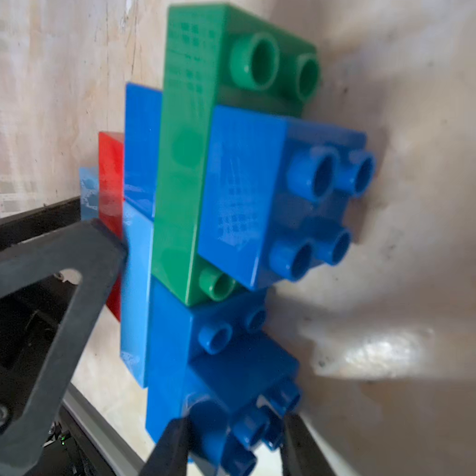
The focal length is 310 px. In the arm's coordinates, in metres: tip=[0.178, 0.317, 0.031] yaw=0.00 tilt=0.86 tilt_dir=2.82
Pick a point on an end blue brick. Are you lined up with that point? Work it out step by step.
End blue brick: pixel (237, 376)
Going straight down, the gripper lands at: (233, 442)
Offset right in the image: about 0.002 m
Offset up in the image: about 0.022 m
Image right, in the arm's axes = (cos(yaw), sin(yaw)) = (cos(0.00), sin(0.00)) = (1.000, 0.000)
Image up, in the arm's axes = (-sin(yaw), cos(yaw)) = (0.000, 1.000)
Move = offset right * image right + offset up * image up = 0.002 * (1.000, 0.000) + 0.022 * (0.000, 1.000) = (0.002, 0.022) m
Goal = tip + move = (0.178, 0.317) + (0.002, 0.022) = (0.180, 0.339) m
Length of the move = sqrt(0.002^2 + 0.022^2) = 0.022 m
Lined up (within 0.02 m)? 0.022 >= 0.02, so no
